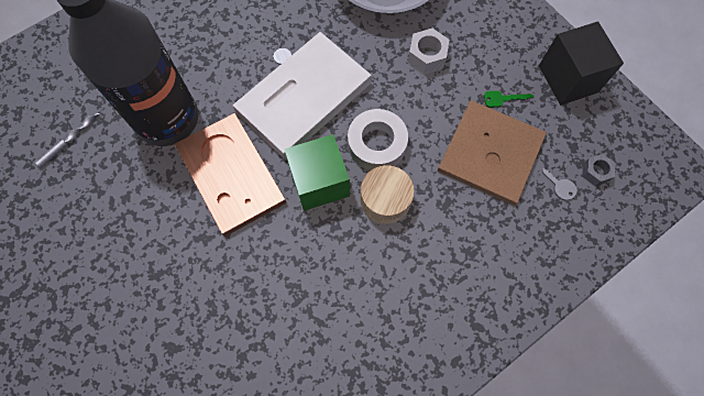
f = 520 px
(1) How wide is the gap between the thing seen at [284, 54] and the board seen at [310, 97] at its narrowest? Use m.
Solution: 0.005m
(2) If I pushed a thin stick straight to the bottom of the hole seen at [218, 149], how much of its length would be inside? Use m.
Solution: 0.005m
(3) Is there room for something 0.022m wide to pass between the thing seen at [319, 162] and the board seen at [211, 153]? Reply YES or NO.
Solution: NO
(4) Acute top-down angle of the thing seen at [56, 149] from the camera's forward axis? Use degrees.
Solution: 41 degrees
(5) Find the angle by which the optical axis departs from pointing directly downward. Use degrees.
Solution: 19 degrees
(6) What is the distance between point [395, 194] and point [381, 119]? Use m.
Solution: 0.083m
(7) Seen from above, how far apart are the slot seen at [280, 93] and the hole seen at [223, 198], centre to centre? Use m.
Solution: 0.122m
